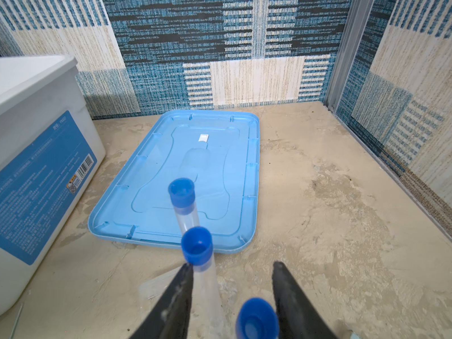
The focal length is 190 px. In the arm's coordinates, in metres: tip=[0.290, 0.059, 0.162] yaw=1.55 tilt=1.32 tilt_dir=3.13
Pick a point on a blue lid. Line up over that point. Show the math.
Blue lid: pixel (197, 249)
Spot straight below the gripper: below the picture
Gap right in the picture ≈ -0.016 m
Gap up in the picture ≈ 0.009 m
Picture right, in the arm's axes = (cos(yaw), sin(yaw)) = (cos(1.55), sin(1.55)) = (0.021, 1.000)
Picture up, in the arm's axes = (-sin(yaw), cos(yaw)) = (-1.000, 0.021)
Move = gap right × picture right + gap up × picture up = -0.016 × (0.021, 1.000) + 0.009 × (-1.000, 0.021) = (-0.009, -0.016) m
Target = tip + move = (0.290, 0.059) + (-0.009, -0.016) = (0.281, 0.043) m
Distance to move = √((-0.009)² + (-0.016)²) = 0.018 m
Lined up to begin with (within 0.02 m)? 0.018 < 0.02, so yes
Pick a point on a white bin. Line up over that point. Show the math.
White bin: pixel (36, 151)
Spot straight below the gripper: below the picture
Gap right in the picture ≈ -0.249 m
Gap up in the picture ≈ 0.159 m
Picture right, in the arm's axes = (cos(yaw), sin(yaw)) = (cos(1.55), sin(1.55)) = (0.021, 1.000)
Picture up, in the arm's axes = (-sin(yaw), cos(yaw)) = (-1.000, 0.021)
Move = gap right × picture right + gap up × picture up = -0.249 × (0.021, 1.000) + 0.159 × (-1.000, 0.021) = (-0.164, -0.246) m
Target = tip + move = (0.290, 0.059) + (-0.164, -0.246) = (0.126, -0.187) m
Distance to move = √((-0.164)² + (-0.246)²) = 0.296 m
Lined up to begin with (within 0.02 m)? 0.296 ≥ 0.02, so no
